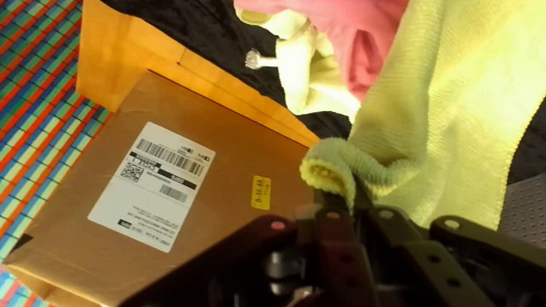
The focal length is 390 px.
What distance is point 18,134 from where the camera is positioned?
2.854ft

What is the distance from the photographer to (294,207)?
54.7cm

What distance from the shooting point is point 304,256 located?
0.398 feet

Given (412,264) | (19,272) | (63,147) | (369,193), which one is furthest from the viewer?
(63,147)

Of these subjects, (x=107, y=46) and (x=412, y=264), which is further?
(x=107, y=46)

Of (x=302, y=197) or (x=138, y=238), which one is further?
(x=302, y=197)

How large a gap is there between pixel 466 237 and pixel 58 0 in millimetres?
1178

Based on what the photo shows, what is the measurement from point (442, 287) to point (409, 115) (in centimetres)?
8.2

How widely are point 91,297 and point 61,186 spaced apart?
0.13 metres

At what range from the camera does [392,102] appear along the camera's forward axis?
0.516ft

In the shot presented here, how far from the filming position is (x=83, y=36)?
0.57m

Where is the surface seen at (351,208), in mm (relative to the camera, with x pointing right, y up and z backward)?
(28, -19, -140)

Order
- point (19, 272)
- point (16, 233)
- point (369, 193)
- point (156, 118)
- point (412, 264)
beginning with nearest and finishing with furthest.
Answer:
point (412, 264) → point (369, 193) → point (19, 272) → point (156, 118) → point (16, 233)

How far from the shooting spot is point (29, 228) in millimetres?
418

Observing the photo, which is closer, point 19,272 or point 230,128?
point 19,272

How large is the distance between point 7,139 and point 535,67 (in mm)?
974

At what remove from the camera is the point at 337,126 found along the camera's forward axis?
1.765 ft

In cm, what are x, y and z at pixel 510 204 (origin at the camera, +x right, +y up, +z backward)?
(67.3, -14.3, -113.5)

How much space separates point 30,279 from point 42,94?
2.038ft

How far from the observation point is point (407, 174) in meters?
0.15

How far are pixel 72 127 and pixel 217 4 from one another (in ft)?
2.12

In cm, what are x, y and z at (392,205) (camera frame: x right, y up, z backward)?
(4.7, -2.1, -15.9)

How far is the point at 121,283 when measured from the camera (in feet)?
1.38
